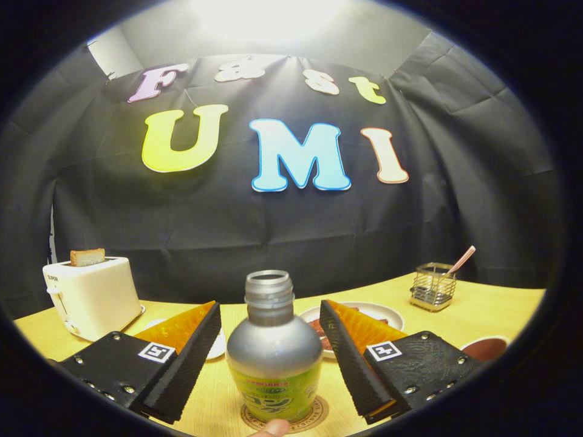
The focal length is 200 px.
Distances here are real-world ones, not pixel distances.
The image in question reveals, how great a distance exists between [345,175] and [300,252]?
338 millimetres

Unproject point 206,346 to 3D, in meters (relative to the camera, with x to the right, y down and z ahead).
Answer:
(-0.051, 0.092, 0.091)

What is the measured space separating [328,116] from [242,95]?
13.72 inches

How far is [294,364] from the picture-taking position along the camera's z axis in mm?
88

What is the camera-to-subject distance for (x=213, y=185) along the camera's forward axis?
543 millimetres

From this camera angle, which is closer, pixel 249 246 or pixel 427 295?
pixel 427 295

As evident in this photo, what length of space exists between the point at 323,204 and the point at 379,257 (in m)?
0.30

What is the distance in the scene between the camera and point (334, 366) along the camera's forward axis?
18.4 centimetres

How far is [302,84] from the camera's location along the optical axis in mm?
695

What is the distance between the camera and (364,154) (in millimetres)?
702

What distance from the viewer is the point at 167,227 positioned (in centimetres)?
49.7

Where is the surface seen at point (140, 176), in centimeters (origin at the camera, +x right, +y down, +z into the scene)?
(-46.9, -16.1, 48.3)

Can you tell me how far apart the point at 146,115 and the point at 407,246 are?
1.19 m

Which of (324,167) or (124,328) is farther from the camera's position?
(324,167)

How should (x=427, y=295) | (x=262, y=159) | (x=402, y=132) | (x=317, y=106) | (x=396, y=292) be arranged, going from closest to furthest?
(x=427, y=295) < (x=396, y=292) < (x=262, y=159) < (x=317, y=106) < (x=402, y=132)

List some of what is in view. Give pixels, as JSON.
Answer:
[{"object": "worktop", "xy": [485, 303]}, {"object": "coaster", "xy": [317, 414]}]

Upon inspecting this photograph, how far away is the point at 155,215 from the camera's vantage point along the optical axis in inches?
19.31

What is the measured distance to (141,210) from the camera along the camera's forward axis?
47.9cm
